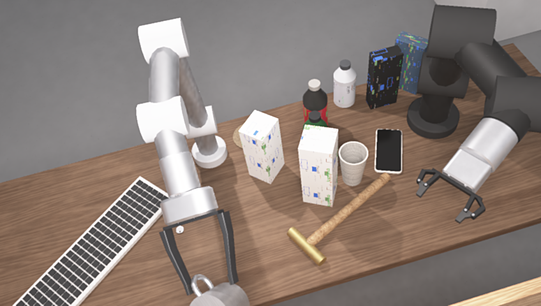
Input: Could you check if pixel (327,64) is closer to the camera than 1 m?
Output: Nope
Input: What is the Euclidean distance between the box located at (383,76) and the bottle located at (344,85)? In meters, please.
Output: 0.11 m
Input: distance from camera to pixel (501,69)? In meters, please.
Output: 0.90 m
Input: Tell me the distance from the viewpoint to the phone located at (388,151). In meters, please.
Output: 1.29 m
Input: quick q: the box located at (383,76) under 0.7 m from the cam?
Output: Nope
